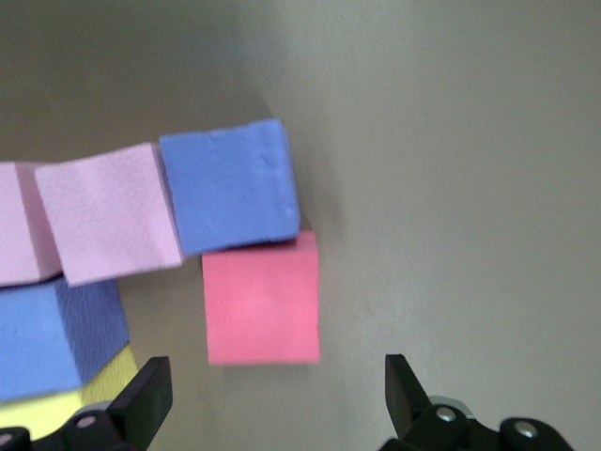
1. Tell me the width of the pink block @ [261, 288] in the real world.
It's about 5.6 cm across.
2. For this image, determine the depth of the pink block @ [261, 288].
Depth: 18.1 cm.
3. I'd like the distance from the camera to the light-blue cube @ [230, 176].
Maybe 18.0 cm.
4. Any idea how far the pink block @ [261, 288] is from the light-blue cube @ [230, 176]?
Estimated: 5.8 cm.
